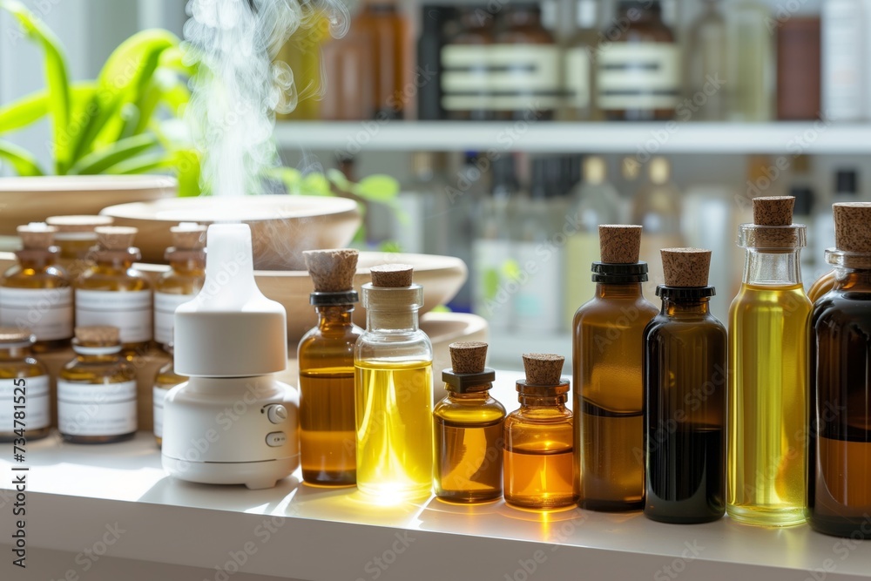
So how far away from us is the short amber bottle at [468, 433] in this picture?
About 74.1 cm

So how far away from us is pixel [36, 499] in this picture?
About 75.8 cm

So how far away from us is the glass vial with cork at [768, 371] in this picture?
About 71.1 cm

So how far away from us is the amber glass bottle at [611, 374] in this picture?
About 73.4 cm

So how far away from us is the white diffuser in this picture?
About 76.9 cm

